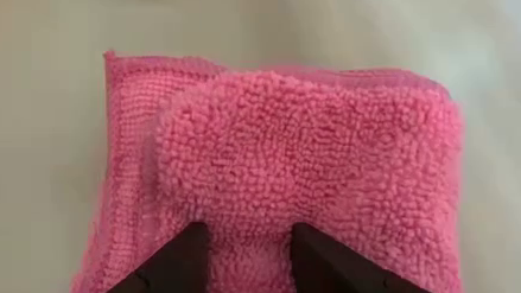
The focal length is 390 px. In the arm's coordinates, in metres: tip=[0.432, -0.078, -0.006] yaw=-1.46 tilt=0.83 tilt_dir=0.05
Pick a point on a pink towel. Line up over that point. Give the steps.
Pink towel: pixel (316, 158)
Spot straight below the gripper: (257, 236)
Gap right in the image ≈ 0.015 m
Gap up in the image ≈ 0.020 m
Image right, in the arm's axes = (cos(yaw), sin(yaw)) = (cos(-1.46), sin(-1.46)) = (0.111, -0.994)
Image up, in the arm's axes = (-sin(yaw), cos(yaw)) = (0.994, 0.111)
Move = gap right × image right + gap up × image up = 0.015 × (0.111, -0.994) + 0.020 × (0.994, 0.111) = (0.022, -0.013) m
New position = tip + move = (0.432, -0.078) + (0.022, -0.013) = (0.454, -0.091) m
Distance to move = √(0.022² + (-0.013)²) = 0.026 m
Already lined up (within 0.02 m)? 0.026 ≥ 0.02, so no
